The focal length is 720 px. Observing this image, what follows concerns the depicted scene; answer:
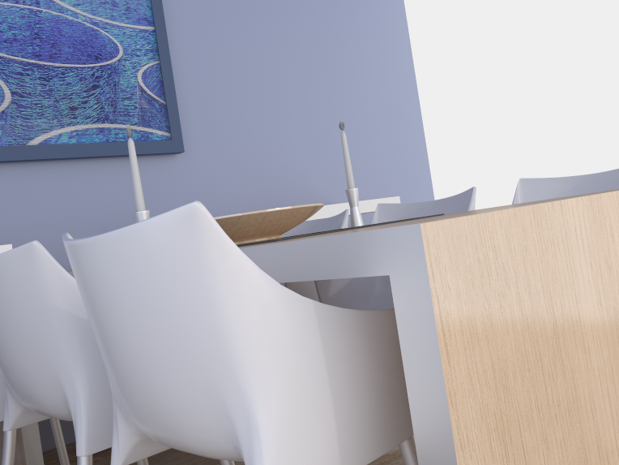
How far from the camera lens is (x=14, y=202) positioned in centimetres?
292

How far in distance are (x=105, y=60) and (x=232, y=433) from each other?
101 inches

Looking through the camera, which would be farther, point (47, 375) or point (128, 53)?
point (128, 53)

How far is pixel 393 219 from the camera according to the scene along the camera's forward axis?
2660 millimetres

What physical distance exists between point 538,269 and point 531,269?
0.06 ft

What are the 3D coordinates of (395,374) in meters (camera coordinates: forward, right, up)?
(1.15, 0.14, -0.23)

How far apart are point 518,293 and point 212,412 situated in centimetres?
49

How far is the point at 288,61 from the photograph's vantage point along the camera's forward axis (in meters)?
4.03

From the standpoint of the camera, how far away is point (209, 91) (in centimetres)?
364

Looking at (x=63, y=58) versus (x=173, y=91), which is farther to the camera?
(x=173, y=91)

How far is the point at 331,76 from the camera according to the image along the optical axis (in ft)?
13.9

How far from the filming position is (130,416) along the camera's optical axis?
1.19 meters

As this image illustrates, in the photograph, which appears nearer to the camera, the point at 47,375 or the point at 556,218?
the point at 556,218

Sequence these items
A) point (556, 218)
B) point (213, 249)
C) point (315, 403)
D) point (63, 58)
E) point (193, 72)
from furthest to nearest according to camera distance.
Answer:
1. point (193, 72)
2. point (63, 58)
3. point (556, 218)
4. point (315, 403)
5. point (213, 249)

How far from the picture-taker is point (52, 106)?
3.00m

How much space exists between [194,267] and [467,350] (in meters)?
0.40

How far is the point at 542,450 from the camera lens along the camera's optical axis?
111 cm

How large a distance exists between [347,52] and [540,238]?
3371mm

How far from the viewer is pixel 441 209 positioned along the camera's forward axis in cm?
254

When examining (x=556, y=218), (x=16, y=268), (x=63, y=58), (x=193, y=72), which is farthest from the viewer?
(x=193, y=72)

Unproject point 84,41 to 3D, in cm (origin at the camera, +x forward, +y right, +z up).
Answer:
(313, -99, 84)

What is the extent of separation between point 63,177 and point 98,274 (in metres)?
2.17

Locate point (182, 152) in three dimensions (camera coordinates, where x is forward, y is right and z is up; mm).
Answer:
(3494, -622, 390)
